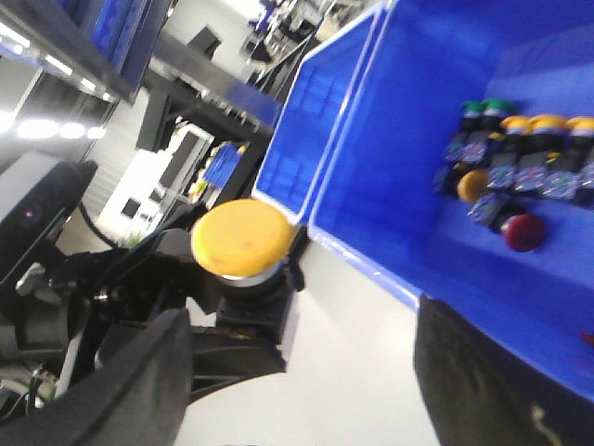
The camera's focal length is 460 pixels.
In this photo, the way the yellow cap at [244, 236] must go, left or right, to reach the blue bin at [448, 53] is right.
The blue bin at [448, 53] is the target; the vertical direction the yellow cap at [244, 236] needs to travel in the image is up.
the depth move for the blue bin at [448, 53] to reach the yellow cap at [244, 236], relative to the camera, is closer
